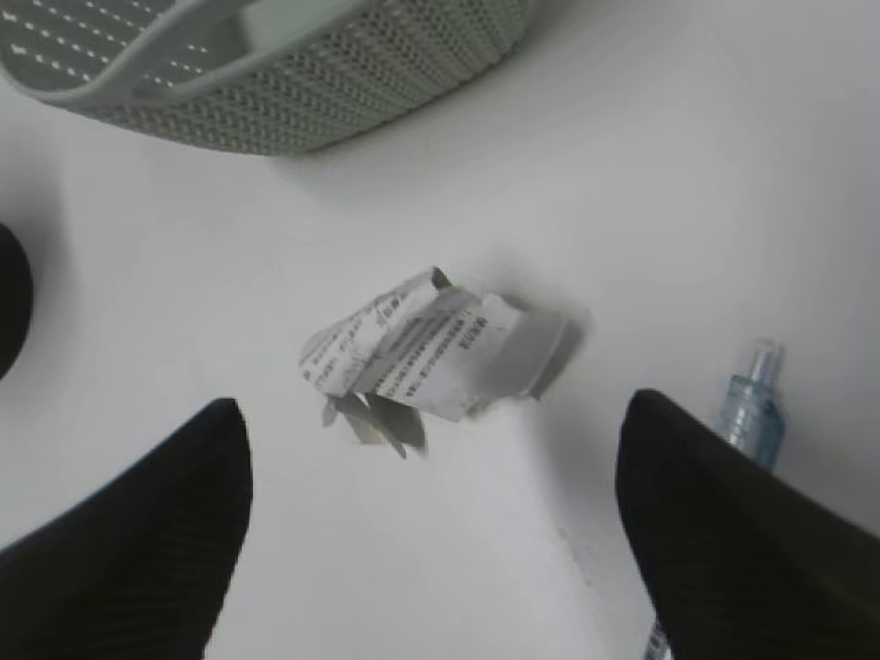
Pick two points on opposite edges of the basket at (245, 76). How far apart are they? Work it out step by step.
Real size ≈ 12.1 cm
Opposite edges: (11, 77), (470, 77)
Size in the image = 470 − 11 = 459 px
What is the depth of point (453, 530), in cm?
20.1
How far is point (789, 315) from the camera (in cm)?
17.5
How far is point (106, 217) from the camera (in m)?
0.267
